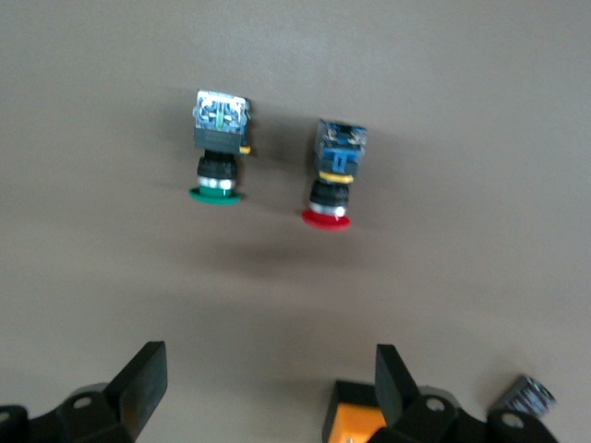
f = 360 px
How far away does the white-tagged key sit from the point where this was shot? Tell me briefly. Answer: I can't spot any white-tagged key.
